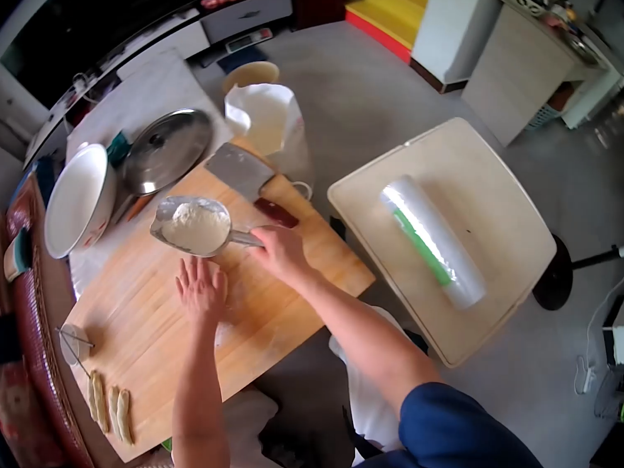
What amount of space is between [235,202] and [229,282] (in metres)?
0.18

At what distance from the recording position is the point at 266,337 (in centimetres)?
46.6

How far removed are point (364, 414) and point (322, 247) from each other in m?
0.34

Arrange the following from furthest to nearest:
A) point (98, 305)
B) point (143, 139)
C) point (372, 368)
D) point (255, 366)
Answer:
point (143, 139)
point (98, 305)
point (255, 366)
point (372, 368)

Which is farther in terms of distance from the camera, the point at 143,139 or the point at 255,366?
the point at 143,139

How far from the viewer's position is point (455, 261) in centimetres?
45.6

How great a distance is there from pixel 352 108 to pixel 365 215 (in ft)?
2.72

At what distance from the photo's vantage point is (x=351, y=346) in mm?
348

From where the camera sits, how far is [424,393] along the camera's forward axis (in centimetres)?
22.9

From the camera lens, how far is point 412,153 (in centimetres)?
60.1

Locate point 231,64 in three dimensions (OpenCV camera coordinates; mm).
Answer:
(-538, -1127, 1361)

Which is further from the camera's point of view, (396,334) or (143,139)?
(143,139)

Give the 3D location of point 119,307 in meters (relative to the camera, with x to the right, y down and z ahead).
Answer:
(-0.513, 0.184, 0.510)

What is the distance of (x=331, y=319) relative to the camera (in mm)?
367

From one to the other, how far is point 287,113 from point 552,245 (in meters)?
0.84

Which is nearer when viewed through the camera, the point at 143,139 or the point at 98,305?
the point at 98,305

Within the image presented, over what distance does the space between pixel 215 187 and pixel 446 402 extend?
60.4 centimetres

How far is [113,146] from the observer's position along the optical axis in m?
0.65

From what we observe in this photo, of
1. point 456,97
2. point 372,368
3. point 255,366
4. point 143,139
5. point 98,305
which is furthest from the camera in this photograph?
point 456,97

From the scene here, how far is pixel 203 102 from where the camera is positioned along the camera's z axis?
70.9cm

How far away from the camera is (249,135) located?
0.63 meters

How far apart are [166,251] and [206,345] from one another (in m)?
0.28

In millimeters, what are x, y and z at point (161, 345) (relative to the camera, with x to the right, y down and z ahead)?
(-352, 250, 473)
